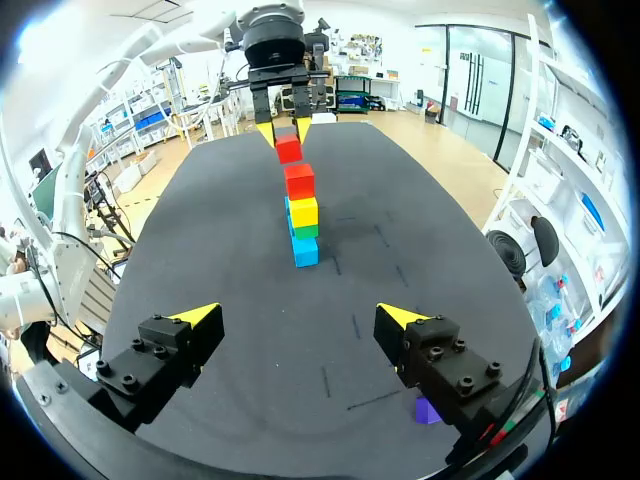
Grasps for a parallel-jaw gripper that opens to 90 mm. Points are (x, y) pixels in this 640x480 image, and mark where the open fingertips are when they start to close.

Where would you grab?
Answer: [[279, 203], [324, 197]]

